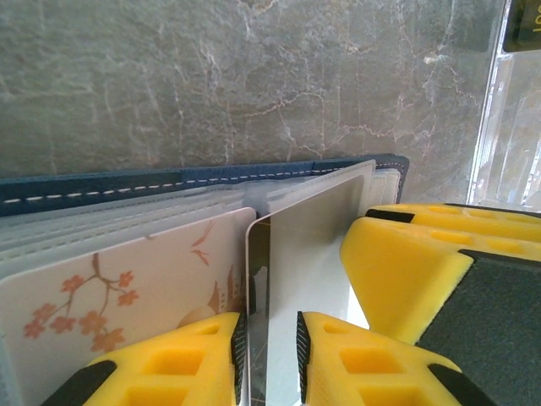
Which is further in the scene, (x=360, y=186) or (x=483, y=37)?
(x=483, y=37)

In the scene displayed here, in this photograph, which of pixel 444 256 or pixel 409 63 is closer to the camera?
pixel 444 256

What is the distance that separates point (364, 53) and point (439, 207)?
63 mm

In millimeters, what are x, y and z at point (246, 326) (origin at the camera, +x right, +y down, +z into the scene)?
(-6, 34, 91)

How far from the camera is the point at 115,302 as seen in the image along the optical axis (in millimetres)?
64

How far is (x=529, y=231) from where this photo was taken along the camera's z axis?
101 mm

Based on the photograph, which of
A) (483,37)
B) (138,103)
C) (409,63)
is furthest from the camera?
(483,37)

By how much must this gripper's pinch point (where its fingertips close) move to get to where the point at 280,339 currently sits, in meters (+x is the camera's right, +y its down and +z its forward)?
(0.003, 0.008, 0.012)

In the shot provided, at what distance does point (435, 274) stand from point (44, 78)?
0.088 meters

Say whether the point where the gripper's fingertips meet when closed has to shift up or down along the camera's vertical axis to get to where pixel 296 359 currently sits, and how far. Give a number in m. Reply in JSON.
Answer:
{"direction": "down", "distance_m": 0.021}

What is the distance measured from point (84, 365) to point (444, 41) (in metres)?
0.156

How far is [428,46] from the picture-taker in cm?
12.4

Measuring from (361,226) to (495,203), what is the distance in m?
0.182

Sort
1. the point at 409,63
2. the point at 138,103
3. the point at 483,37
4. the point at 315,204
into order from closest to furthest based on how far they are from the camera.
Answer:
the point at 138,103, the point at 315,204, the point at 409,63, the point at 483,37

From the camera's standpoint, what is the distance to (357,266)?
0.101 meters

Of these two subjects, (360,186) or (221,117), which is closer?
(221,117)

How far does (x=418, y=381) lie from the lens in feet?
0.187

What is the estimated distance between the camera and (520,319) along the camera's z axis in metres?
0.069

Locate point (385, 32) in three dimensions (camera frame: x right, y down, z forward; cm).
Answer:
(3.8, -5.5, 10.5)

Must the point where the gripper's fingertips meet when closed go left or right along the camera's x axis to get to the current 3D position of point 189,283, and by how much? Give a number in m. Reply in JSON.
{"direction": "left", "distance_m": 0.019}

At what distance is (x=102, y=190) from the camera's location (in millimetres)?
64

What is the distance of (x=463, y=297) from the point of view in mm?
75

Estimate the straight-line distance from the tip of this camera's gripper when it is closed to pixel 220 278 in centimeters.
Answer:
2.4

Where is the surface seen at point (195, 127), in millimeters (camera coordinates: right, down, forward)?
(-16, -17, 75)

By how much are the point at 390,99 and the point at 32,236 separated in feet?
0.376

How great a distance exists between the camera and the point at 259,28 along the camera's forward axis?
7.6 centimetres

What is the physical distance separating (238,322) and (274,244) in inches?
0.87
